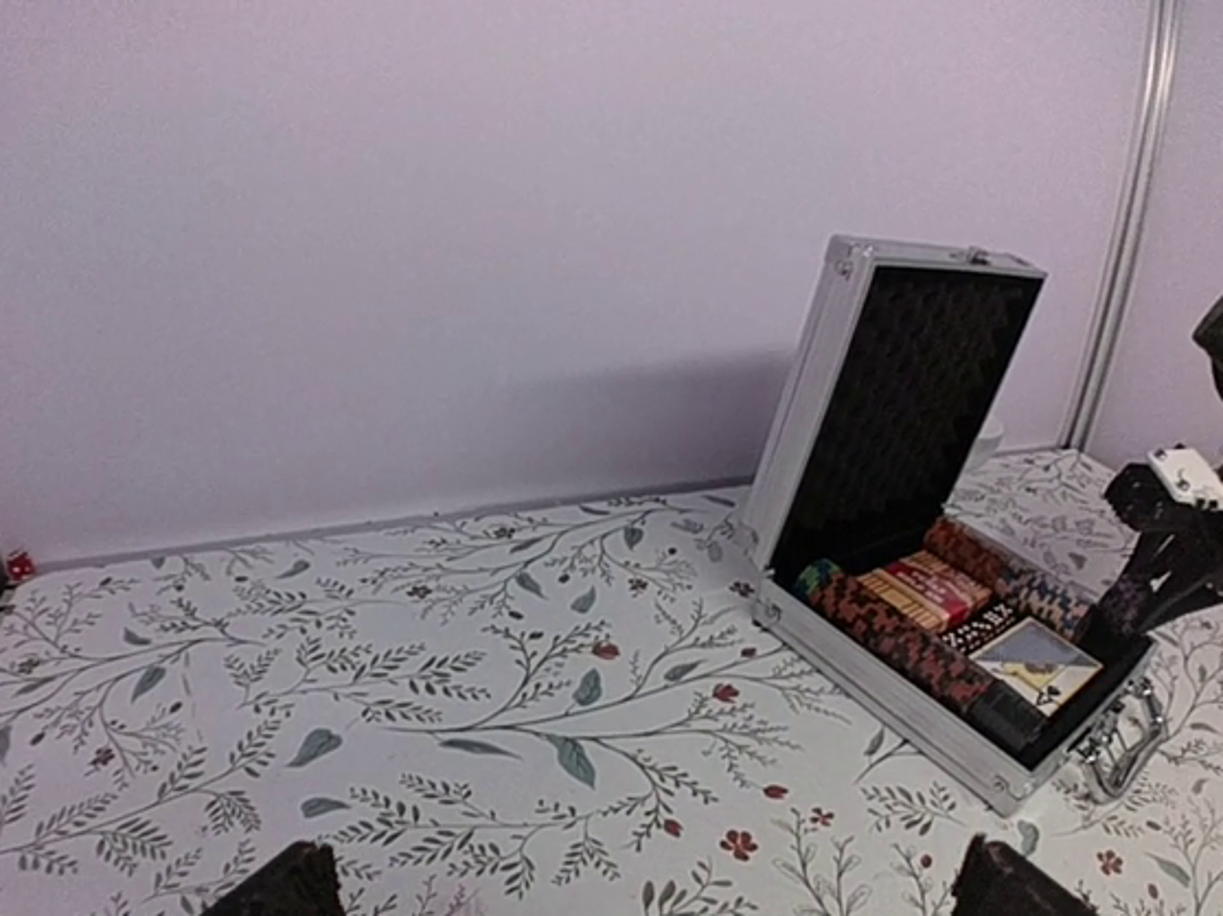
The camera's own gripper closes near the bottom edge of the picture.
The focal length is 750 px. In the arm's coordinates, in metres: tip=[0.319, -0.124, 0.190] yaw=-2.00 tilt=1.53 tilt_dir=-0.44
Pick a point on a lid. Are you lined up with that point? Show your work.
Lid: at (912, 327)
Where the gripper would land if it went straight down: below the image
Gap right in the image ≈ 0.148 m
Gap up in the image ≈ 0.336 m
Image right, in the arm's axes = (cos(yaw), sin(yaw)) = (cos(-2.00), sin(-2.00)) = (-0.416, -0.909)
Image up, in the arm's axes = (-sin(yaw), cos(yaw)) = (0.909, -0.416)
Move = gap right × image right + gap up × image up = 0.148 × (-0.416, -0.909) + 0.336 × (0.909, -0.416) = (0.244, -0.274) m
Goal = tip + move = (0.319, -0.124) + (0.244, -0.274) = (0.563, -0.398) m
Distance to move = √(0.244² + (-0.274)²) = 0.367 m
Lined up (within 0.02 m)? 0.367 ≥ 0.02, so no
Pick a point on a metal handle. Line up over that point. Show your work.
Metal handle: at (1114, 772)
Where the gripper would land if it went straight down: below the image
Gap right in the image ≈ 0.291 m
Gap up in the image ≈ 0.187 m
Image right, in the arm's axes = (cos(yaw), sin(yaw)) = (cos(-2.00), sin(-2.00)) = (-0.416, -0.909)
Image up, in the arm's axes = (-sin(yaw), cos(yaw)) = (0.909, -0.416)
Move = gap right × image right + gap up × image up = 0.291 × (-0.416, -0.909) + 0.187 × (0.909, -0.416) = (0.049, -0.342) m
Goal = tip + move = (0.319, -0.124) + (0.049, -0.342) = (0.368, -0.466) m
Distance to move = √(0.049² + (-0.342)²) = 0.345 m
Lined up to begin with (within 0.02 m)? 0.345 ≥ 0.02, so no
